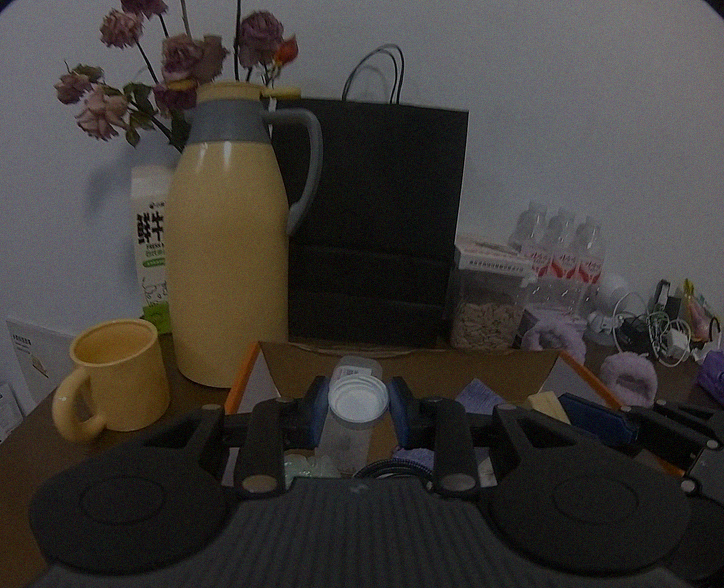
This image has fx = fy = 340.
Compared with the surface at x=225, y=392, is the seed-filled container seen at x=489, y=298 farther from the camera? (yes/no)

yes

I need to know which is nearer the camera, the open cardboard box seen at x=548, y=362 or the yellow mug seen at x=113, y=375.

the yellow mug

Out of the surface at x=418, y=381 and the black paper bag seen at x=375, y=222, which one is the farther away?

the black paper bag seen at x=375, y=222

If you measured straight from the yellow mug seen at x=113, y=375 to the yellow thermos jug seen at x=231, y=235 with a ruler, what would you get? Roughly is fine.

16 cm

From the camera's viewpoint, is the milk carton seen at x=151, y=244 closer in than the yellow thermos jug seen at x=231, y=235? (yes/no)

no

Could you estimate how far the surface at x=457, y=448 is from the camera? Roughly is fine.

7 cm

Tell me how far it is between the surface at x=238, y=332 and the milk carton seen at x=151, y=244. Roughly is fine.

19 cm

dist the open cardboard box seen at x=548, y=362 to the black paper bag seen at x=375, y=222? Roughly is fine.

27 cm

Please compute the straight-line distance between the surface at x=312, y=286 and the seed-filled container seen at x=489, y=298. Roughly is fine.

24 cm

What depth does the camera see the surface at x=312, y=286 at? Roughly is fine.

45 cm

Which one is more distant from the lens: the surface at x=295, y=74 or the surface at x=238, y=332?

the surface at x=295, y=74

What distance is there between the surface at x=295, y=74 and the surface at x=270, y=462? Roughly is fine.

55 cm

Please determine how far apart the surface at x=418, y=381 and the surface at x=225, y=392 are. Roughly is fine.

20 cm

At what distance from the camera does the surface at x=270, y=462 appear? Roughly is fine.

7 cm

